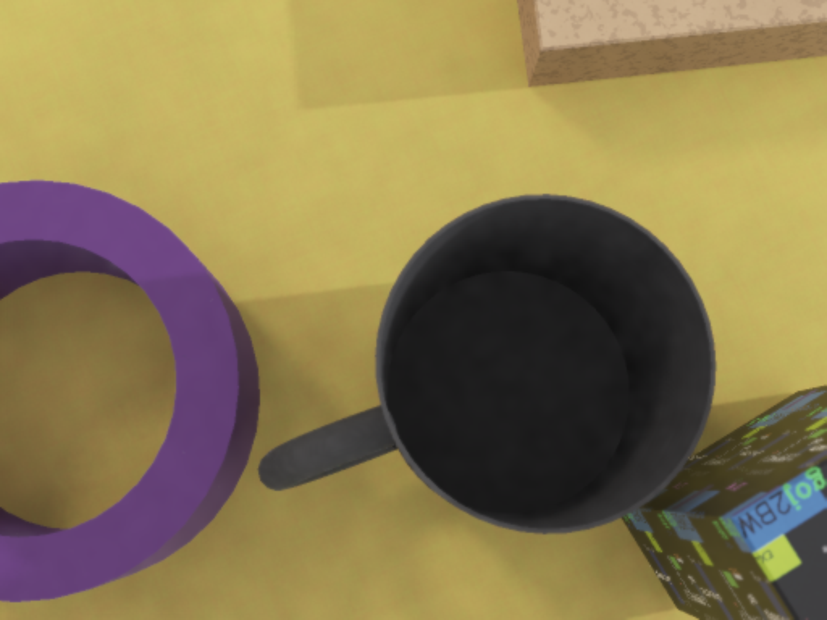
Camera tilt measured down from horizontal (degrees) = 82
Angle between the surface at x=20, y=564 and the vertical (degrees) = 90
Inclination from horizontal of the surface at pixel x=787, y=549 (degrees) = 0
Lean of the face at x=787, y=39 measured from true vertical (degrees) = 0
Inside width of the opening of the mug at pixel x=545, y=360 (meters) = 0.073
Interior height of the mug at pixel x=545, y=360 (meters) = 0.088
